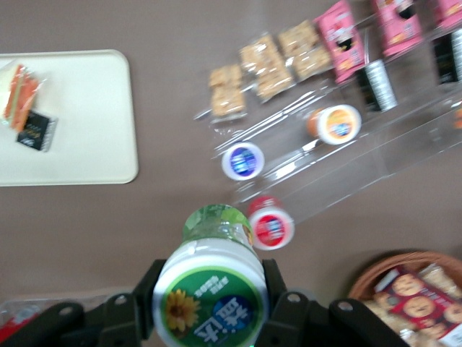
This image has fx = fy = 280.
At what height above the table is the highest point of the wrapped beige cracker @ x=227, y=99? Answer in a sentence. It reaches 6.2 centimeters.
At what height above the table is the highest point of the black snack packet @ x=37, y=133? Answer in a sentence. Its top is 3.3 centimeters up.
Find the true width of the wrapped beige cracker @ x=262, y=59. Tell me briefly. Just about 6.0 centimeters.
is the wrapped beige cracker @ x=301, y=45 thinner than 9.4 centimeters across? yes
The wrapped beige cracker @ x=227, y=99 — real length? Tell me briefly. About 10.3 centimeters.
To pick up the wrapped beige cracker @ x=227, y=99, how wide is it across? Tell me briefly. Approximately 5.7 centimeters.
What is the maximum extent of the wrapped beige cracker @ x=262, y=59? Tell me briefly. Looks like 10.5 centimeters.
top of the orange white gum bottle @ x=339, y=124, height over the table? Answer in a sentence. Its top is 17.3 centimeters up.
